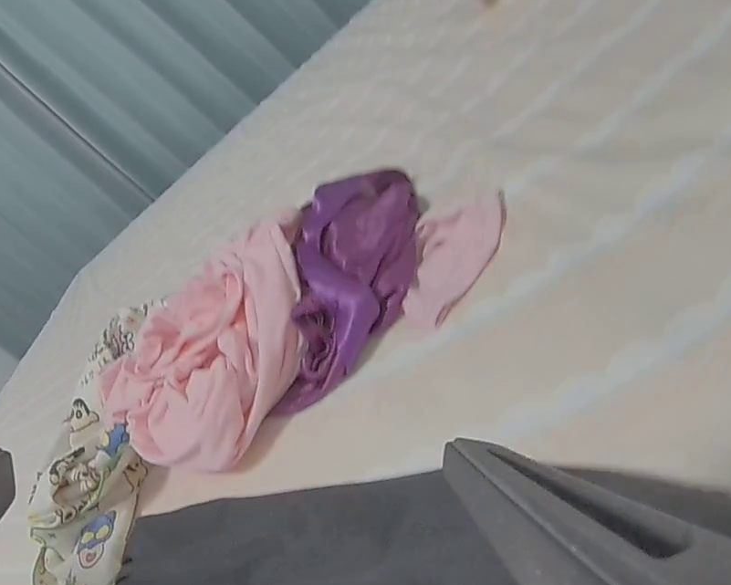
Which is at a greater distance from the camera, pixel [1, 419] or pixel [324, 299]?

pixel [1, 419]

How much distance separates the camera from pixel [14, 392] in centimeters? A rough figure will do. Leave out the unit.

101

Depth estimate for pixel [131, 169], please. (in centimeters) A rough figure will do. Leave out the unit.

167

depth from camera for pixel [209, 434]
(in centimeters) A rough figure will do. Leave out the unit.

31

What depth does the camera see pixel [23, 369] at in centimeters? A rough figure will do. Leave out the unit.

111

In the actual world, pixel [14, 392] is how far from pixel [131, 169] in centimeters? A rough figure will do. Leave out the unit.

103

